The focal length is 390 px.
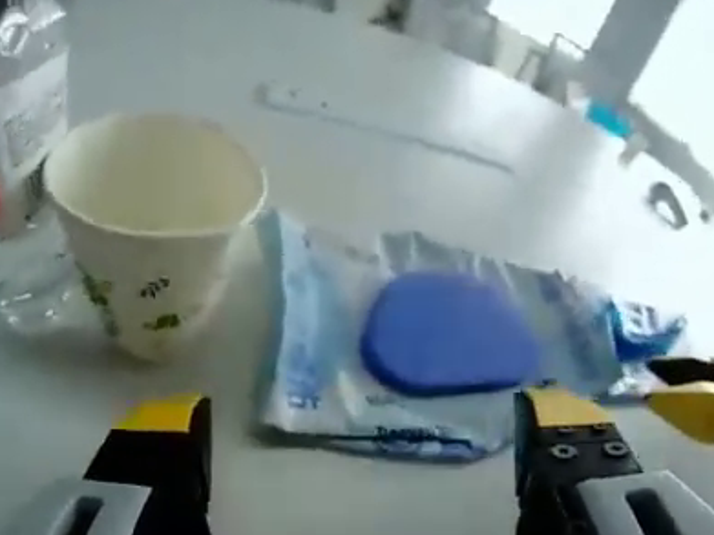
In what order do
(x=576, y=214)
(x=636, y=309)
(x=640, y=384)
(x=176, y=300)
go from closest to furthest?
1. (x=176, y=300)
2. (x=640, y=384)
3. (x=636, y=309)
4. (x=576, y=214)

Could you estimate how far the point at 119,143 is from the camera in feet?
0.371

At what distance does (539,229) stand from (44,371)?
0.385 metres

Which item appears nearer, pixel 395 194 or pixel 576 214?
pixel 395 194

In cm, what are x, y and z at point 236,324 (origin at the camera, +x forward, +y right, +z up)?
(17.1, -5.5, -2.6)

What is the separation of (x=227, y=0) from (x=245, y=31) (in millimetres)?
235

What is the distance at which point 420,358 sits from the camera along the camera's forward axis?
0.586 ft

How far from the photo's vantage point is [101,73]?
10.84 inches

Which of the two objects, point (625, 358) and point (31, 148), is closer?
point (31, 148)

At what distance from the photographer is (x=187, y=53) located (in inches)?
14.04

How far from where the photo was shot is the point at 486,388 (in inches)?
7.28

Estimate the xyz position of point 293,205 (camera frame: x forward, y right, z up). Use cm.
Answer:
(24.2, -4.0, 3.9)

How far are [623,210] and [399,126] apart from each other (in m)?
0.405

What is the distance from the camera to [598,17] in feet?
7.187

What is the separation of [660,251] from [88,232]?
2.161 feet

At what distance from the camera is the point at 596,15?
2196 mm

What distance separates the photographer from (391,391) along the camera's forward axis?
167 mm

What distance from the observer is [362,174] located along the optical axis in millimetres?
295

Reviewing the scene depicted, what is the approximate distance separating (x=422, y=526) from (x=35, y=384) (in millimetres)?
167

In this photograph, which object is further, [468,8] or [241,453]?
[468,8]

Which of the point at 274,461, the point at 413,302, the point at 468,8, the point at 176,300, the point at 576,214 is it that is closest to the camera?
the point at 176,300

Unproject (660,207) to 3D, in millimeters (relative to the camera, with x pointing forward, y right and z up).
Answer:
(677, 688, 118)

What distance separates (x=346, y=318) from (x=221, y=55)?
36.2 centimetres
